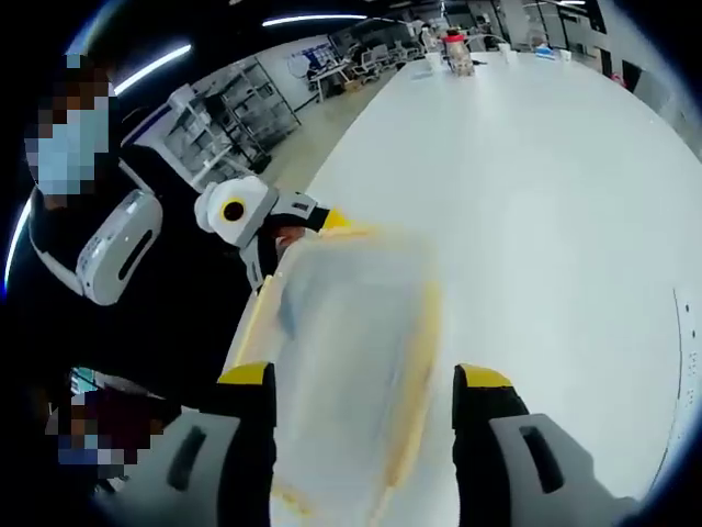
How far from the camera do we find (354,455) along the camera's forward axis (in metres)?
0.150

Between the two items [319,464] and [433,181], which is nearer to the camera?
[319,464]

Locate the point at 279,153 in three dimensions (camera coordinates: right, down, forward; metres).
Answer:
(-1.415, -1.917, 3.349)

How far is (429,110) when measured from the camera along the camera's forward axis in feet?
1.447

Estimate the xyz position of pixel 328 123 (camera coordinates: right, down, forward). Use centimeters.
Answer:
(-57.9, -236.4, 323.6)

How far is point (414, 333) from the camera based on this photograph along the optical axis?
7.63 inches

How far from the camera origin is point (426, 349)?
0.596ft

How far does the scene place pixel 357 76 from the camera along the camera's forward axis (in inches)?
159.40

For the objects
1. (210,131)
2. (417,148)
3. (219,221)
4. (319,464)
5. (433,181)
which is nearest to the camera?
(319,464)

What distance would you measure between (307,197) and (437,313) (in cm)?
17.0

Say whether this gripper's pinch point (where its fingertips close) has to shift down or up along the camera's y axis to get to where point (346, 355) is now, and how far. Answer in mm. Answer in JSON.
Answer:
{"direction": "down", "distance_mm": 27}

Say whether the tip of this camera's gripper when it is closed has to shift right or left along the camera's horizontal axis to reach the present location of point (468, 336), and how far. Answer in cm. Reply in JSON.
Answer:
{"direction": "right", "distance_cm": 7.5}

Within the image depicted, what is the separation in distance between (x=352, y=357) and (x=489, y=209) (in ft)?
0.707

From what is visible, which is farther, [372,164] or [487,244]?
[372,164]

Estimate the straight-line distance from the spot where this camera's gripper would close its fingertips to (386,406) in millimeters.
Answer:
72

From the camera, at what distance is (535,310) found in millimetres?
155

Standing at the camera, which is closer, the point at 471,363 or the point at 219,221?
the point at 471,363

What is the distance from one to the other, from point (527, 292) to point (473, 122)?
1.174 ft

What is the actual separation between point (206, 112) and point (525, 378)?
13.677 ft

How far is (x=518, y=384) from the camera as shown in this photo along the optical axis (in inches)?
5.18

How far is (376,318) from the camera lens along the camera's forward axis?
0.217 m

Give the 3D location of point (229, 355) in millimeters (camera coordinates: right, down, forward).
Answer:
(-191, 124, 273)

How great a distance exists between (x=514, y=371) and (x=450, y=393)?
55mm

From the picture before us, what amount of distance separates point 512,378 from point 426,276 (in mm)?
126

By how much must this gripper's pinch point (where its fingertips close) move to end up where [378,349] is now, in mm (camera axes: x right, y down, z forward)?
(2, 18, 71)

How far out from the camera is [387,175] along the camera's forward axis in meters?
0.341

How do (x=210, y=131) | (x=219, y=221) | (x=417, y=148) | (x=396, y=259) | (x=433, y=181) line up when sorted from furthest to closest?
(x=210, y=131) > (x=417, y=148) > (x=433, y=181) > (x=396, y=259) > (x=219, y=221)
